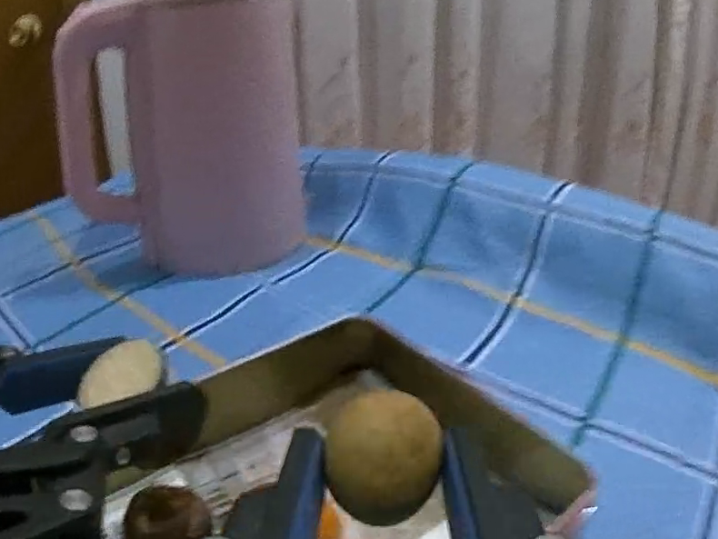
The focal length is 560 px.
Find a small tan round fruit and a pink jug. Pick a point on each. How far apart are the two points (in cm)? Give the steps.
Small tan round fruit: pixel (382, 445), depth ≈ 10.8 cm
Pink jug: pixel (214, 204), depth ≈ 38.3 cm
Difference in the image plane ≈ 15.5 cm
Depth difference = 38.3 − 10.8 = 27.5 cm
Total distance = √(difference in the image plane² + depth difference²) = √(15.5² + 27.5²) = 31.6 cm
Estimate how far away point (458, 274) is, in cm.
39.0
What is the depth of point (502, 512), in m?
0.088
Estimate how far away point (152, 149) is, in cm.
36.5
